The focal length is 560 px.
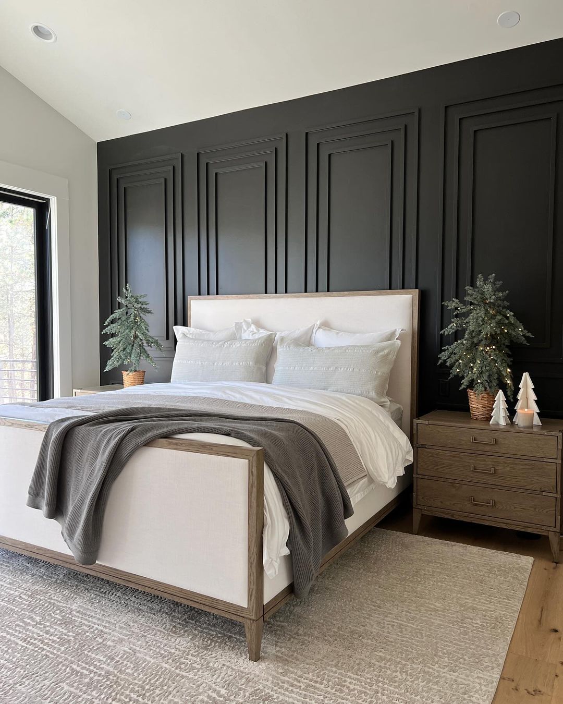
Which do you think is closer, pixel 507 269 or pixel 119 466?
pixel 119 466

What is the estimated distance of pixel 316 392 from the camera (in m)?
3.15

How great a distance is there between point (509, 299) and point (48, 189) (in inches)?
144

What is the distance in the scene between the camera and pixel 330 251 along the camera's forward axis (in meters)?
4.05

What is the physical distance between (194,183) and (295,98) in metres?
1.09

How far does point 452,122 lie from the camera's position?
3.58 meters

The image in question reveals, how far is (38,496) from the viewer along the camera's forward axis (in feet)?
7.47

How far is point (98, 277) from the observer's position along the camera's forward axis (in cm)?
519

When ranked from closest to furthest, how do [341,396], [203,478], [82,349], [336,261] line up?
[203,478] < [341,396] < [336,261] < [82,349]

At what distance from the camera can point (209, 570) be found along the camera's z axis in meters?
1.95

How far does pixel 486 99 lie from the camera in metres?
3.46

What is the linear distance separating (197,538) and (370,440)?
3.62 ft

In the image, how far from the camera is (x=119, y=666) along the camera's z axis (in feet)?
6.12

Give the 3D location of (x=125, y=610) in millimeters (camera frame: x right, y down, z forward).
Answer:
(-623, 1030, 2230)

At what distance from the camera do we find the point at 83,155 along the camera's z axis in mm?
4992

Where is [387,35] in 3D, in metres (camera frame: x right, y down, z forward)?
(0.65, -1.94, 3.43)

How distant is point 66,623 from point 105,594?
0.25 meters

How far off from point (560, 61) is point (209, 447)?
3013 mm

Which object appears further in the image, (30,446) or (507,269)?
(507,269)

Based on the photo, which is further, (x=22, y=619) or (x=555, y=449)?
(x=555, y=449)

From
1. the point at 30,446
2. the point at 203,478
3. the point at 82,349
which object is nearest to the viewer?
the point at 203,478

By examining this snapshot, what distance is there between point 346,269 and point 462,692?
279cm

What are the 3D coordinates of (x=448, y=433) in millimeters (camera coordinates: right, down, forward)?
(913, 446, 3055)
